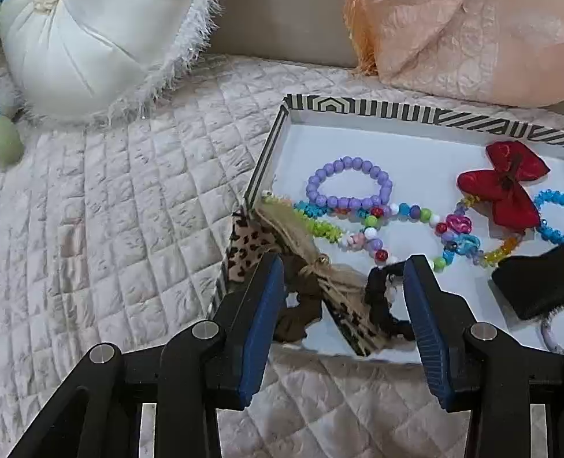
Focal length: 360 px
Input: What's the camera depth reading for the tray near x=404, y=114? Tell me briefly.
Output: Roughly 0.31 m from the viewpoint.
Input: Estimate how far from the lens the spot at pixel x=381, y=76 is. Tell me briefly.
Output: Its depth is about 0.38 m.
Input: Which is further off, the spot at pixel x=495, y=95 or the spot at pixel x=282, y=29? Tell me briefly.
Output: Farther: the spot at pixel x=282, y=29
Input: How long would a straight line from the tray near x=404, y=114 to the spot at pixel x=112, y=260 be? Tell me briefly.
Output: It's about 0.30 m.
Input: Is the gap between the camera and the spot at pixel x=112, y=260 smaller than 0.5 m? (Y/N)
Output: Y
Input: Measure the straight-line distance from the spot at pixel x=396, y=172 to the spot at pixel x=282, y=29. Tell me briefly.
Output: 0.27 m
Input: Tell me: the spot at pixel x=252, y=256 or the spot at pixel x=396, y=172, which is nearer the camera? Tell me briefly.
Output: The spot at pixel x=252, y=256 is nearer.
